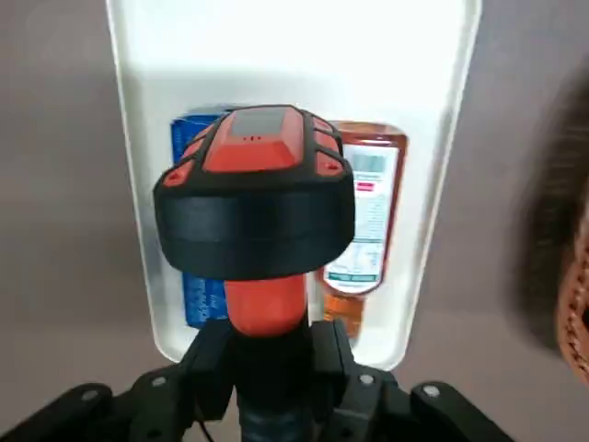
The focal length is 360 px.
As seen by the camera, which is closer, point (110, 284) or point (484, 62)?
point (484, 62)

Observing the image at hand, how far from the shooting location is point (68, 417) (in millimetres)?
85

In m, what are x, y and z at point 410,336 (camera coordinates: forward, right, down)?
(0.378, 0.121, 0.119)

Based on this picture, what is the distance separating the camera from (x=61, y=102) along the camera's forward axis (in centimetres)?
28.8

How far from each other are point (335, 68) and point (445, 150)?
0.371 ft

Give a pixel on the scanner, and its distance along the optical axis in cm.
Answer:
(255, 200), 8.4 cm

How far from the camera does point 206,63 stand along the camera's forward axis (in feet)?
0.90

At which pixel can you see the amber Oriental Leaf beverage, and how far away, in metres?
(365, 219), 0.260 metres

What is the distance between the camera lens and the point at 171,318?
0.37 m

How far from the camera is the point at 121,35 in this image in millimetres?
266

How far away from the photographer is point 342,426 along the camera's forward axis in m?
0.08

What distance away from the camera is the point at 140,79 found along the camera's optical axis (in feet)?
0.92

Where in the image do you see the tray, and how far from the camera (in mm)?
(294, 54), 270 mm

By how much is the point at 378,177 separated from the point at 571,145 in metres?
0.18

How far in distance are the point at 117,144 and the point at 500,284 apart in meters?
0.38

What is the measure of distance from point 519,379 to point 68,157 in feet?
1.70

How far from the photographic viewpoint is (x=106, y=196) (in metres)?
0.32

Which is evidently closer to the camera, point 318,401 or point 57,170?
point 318,401

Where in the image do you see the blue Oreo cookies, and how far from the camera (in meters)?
(197, 296), 0.294 meters

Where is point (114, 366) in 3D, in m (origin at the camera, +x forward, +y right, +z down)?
(0.403, -0.209, 0.161)

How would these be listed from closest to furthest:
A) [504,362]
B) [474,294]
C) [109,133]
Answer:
1. [109,133]
2. [474,294]
3. [504,362]
